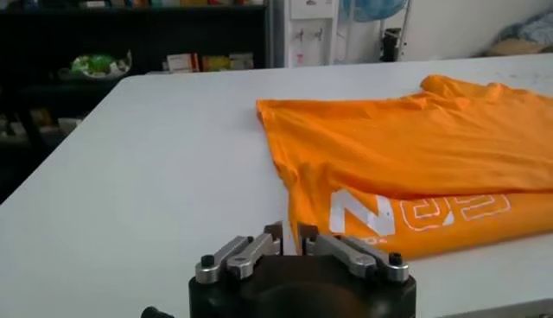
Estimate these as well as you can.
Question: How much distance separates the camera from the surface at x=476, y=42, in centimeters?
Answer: About 214.4 cm

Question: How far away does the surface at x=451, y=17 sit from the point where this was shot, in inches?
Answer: About 79.0 in

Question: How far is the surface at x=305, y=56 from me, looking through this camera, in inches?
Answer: About 63.6 in

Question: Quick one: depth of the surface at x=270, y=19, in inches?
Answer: About 62.9 in

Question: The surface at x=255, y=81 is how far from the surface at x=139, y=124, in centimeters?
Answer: About 25.8 cm

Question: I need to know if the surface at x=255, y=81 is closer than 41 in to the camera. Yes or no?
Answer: Yes

